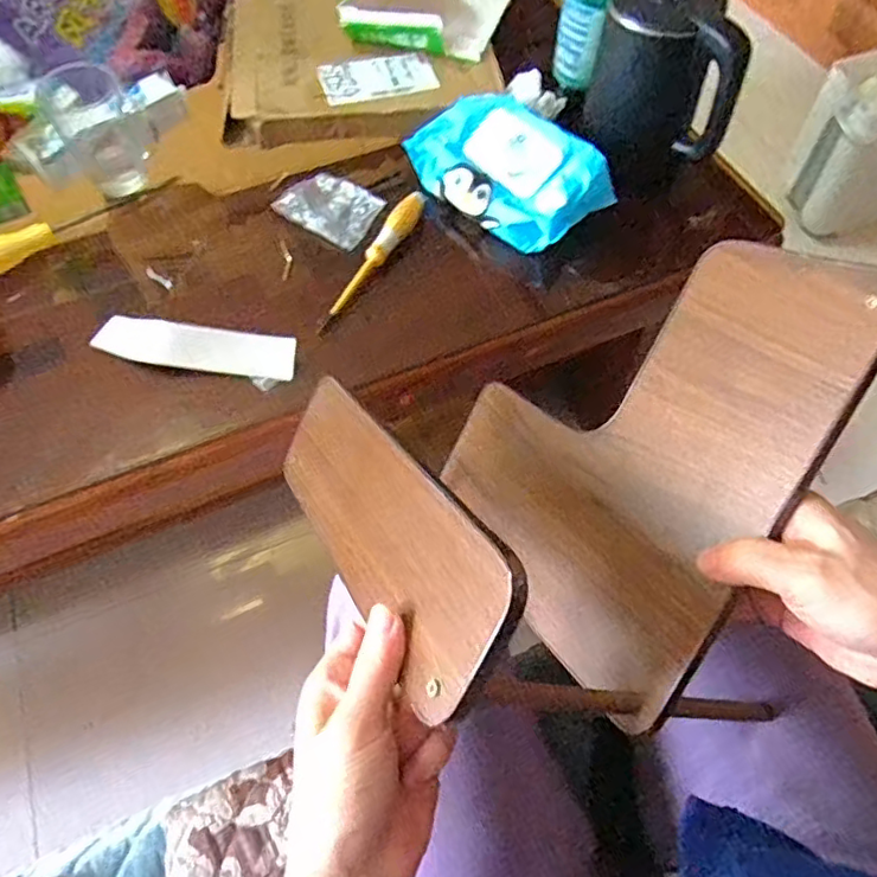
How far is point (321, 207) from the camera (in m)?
0.721
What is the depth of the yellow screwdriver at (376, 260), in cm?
69.0
